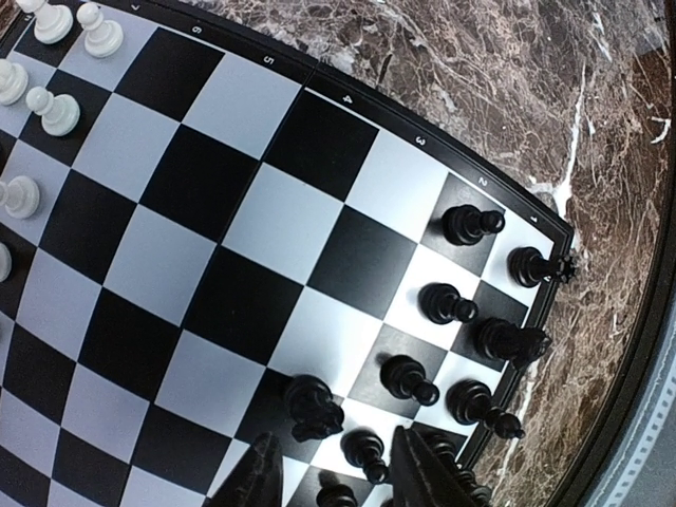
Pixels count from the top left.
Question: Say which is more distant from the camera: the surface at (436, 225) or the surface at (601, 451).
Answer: surface at (601, 451)

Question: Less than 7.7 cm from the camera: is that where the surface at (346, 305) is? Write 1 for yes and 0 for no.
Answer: 0

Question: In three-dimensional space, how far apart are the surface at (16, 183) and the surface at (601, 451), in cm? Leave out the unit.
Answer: 36.3

